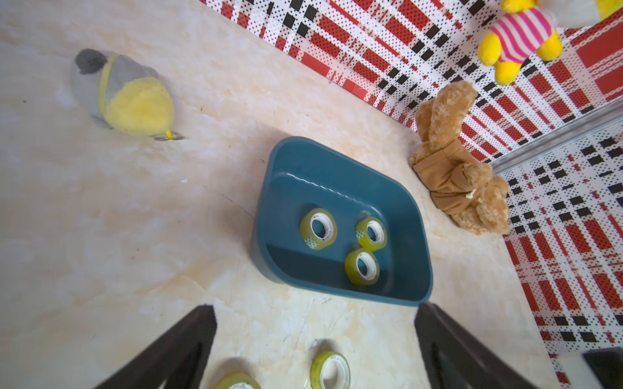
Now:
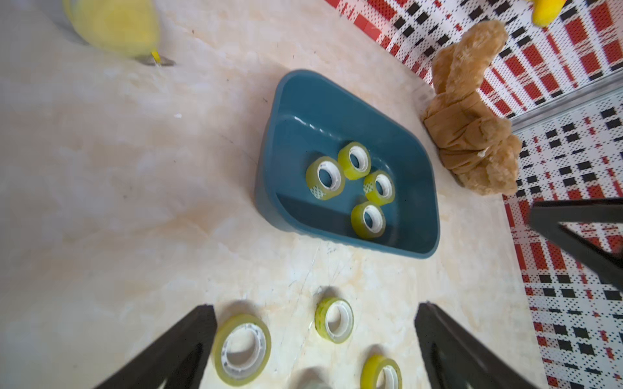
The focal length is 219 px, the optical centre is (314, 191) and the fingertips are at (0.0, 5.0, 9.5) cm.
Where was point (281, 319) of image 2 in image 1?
[275, 377]
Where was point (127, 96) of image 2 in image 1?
[141, 168]
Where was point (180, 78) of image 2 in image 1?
[188, 148]
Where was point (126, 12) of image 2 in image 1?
[147, 105]
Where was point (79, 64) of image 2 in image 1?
[104, 144]
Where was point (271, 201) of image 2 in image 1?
[263, 256]
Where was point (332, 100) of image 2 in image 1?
[321, 158]
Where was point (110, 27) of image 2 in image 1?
[133, 116]
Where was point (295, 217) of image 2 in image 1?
[285, 271]
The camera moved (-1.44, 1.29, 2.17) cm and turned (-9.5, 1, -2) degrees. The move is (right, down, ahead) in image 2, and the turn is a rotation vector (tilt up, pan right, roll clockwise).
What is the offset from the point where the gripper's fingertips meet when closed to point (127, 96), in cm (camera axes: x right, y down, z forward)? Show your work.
Match in image 1: (141, 168)
Lens distortion: small, but non-square pixels can throw off triangulation
Estimated depth ≈ 19.1 cm
Right of the camera ≈ -16.4 cm
Down from the camera ≈ -7.8 cm
Offset = (right, down, depth) - fingertips = (-16.4, -7.8, 19.1) - (0.0, 5.0, 9.5) = (-16.4, -12.8, 9.6) cm
Is that point where the fingertips would close? no
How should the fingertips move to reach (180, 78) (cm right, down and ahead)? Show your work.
Match in image 1: (188, 148)
Lens distortion: small, but non-square pixels can throw off triangulation
Estimated depth ≈ 22.1 cm
Right of the camera ≈ -13.5 cm
Down from the camera ≈ -10.8 cm
Offset = (right, down, depth) - fingertips = (-13.5, -10.8, 22.1) - (0.0, 5.0, 9.5) = (-13.5, -15.8, 12.6) cm
Is that point where the fingertips would close? no
